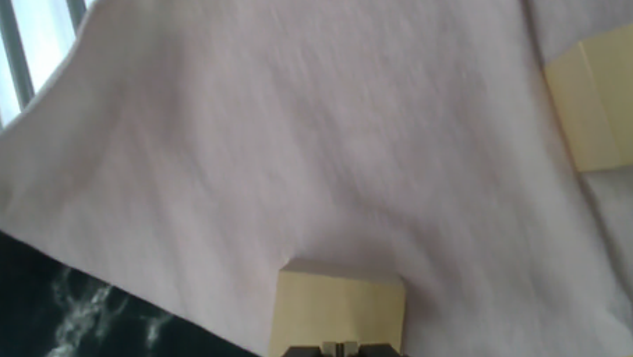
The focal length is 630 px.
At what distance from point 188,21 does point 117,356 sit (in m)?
0.185

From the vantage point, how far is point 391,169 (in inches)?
13.37

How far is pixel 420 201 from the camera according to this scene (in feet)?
1.108

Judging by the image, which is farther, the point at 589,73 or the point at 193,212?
the point at 193,212

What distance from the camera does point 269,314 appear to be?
1.120 feet

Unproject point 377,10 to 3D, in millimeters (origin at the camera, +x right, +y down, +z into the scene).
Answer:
(33, -92, 343)

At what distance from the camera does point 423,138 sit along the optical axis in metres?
0.339

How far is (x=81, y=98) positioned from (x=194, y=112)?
5.8 cm

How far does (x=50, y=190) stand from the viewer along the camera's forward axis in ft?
1.155

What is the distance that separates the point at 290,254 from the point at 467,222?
97mm

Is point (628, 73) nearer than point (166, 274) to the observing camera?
Yes

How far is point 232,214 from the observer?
0.346 meters

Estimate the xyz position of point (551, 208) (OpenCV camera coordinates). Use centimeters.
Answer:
(12.6, 1.6, 33.1)

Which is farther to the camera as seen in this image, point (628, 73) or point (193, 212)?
point (193, 212)

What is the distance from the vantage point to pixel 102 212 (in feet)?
1.152

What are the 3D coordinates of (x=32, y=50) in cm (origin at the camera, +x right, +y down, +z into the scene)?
(-15.6, -7.0, 35.9)

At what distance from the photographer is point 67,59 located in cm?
31.3

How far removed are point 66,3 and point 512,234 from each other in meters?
0.276

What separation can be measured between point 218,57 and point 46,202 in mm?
122

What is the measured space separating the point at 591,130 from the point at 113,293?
0.860ft

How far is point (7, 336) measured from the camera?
1.157ft
